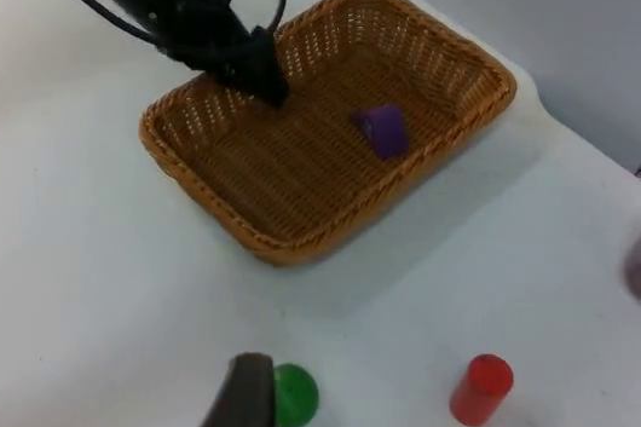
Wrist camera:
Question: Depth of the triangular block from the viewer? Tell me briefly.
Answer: Estimated at 66.3 cm.

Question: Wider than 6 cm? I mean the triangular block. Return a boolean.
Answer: false

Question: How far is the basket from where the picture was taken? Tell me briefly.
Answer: Close to 69.8 cm.

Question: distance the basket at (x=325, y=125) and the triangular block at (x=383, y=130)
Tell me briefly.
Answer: It's about 6.0 cm.

